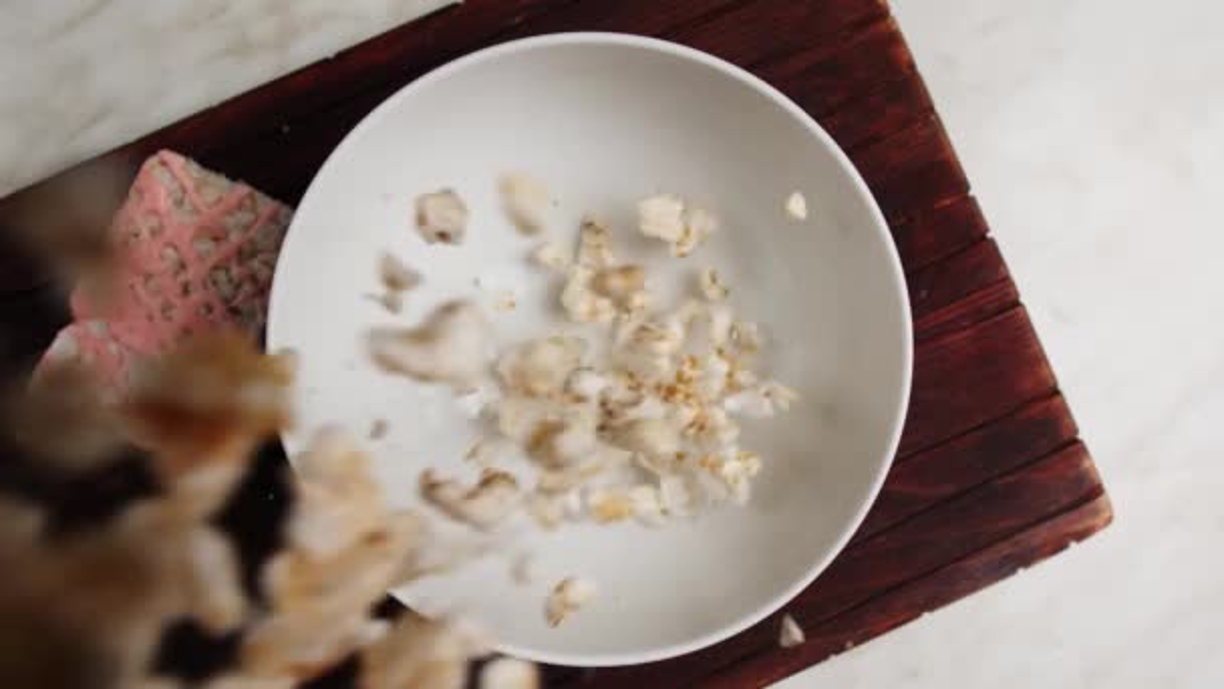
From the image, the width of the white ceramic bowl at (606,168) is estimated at 0.197 m.
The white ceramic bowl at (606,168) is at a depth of 0.644 m.
